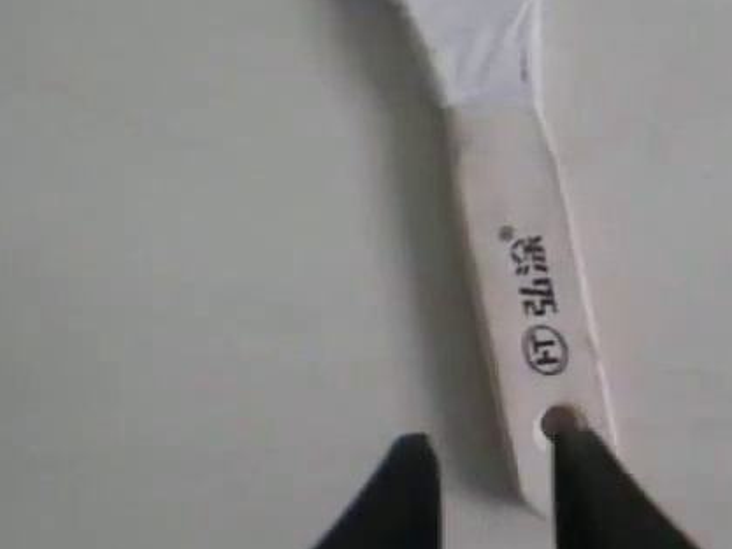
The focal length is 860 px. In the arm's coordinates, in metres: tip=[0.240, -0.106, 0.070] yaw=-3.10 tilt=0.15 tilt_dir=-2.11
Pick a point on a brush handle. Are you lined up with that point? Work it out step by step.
Brush handle: pixel (525, 272)
Where the gripper would land: (462, 316)
Error right in the picture ≈ 0.015 m
Error up in the picture ≈ 0.012 m
Picture right, in the arm's axes = (cos(yaw), sin(yaw)) = (cos(-3.10), sin(-3.10)) = (-0.999, -0.042)
Picture up, in the arm's axes = (-sin(yaw), cos(yaw)) = (0.042, -0.999)
Move = error right · picture right + error up · picture up = 0.015 · (-0.999, -0.042) + 0.012 · (0.042, -0.999) = (-0.014, -0.013) m
Goal = tip + move = (0.240, -0.106) + (-0.014, -0.013) = (0.226, -0.119) m
Distance to move = √((-0.014)² + (-0.013)²) = 0.019 m
Lined up (within 0.02 m)? 0.019 < 0.02, so yes
